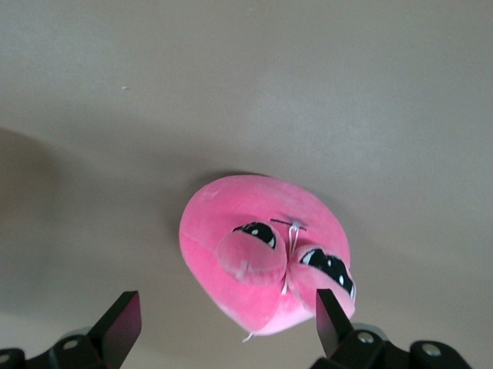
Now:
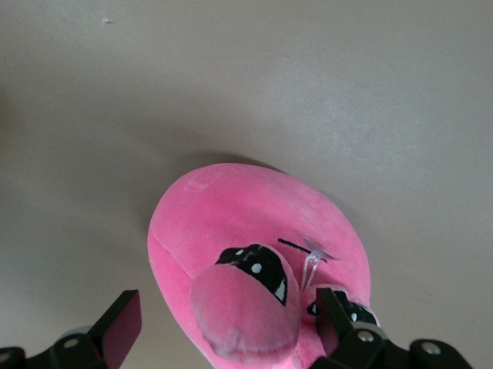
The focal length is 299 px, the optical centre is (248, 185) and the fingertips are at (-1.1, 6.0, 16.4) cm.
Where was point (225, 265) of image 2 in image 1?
[235, 231]
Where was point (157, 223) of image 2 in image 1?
[185, 224]
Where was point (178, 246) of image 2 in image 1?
[203, 236]
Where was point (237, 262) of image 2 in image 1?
[242, 229]
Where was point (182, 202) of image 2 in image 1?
[201, 207]
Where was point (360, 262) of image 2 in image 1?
[334, 231]
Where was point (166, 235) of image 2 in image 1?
[194, 231]
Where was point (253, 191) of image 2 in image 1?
[249, 191]
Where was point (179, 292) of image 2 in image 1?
[208, 267]
